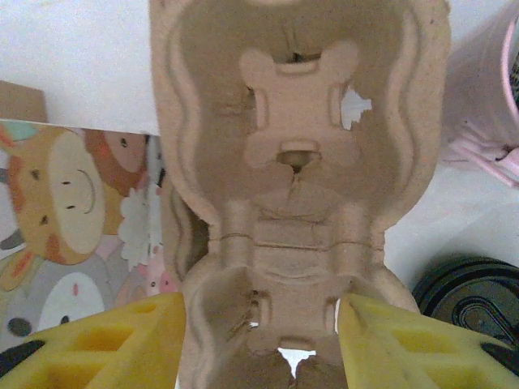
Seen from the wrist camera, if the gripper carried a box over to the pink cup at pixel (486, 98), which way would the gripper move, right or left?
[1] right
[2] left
[1]
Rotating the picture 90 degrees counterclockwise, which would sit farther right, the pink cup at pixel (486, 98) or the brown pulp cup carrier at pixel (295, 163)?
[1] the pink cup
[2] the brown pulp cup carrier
[2]
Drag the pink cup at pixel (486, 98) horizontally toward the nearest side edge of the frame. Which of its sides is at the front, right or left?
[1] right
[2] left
[1]
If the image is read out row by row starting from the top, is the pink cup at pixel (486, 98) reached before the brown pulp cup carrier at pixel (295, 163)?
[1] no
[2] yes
[2]
